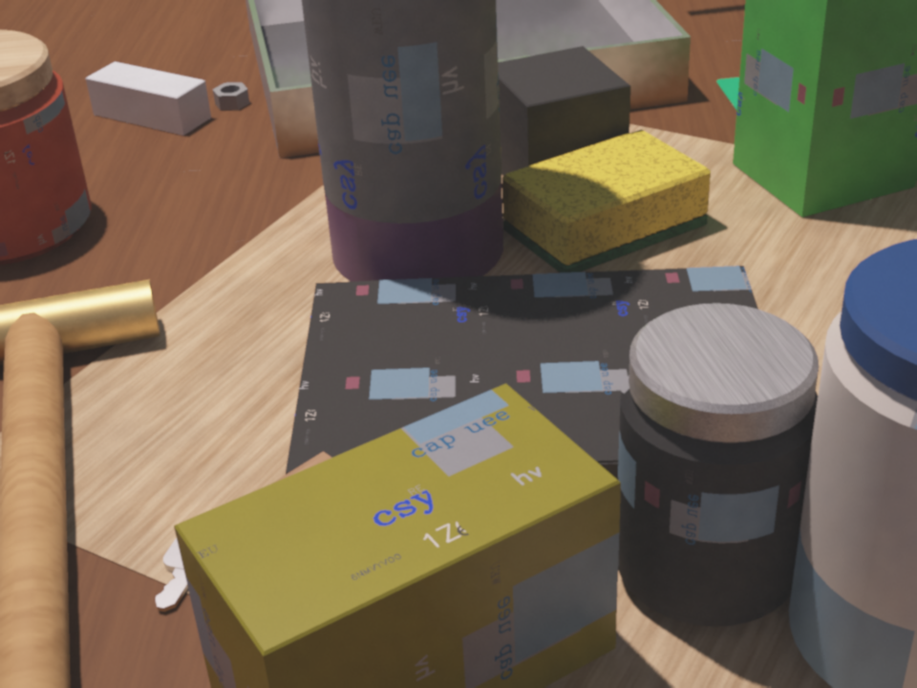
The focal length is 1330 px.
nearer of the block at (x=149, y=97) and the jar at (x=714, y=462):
The jar
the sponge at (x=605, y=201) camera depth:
25.3 inches
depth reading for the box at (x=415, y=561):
15.2 inches
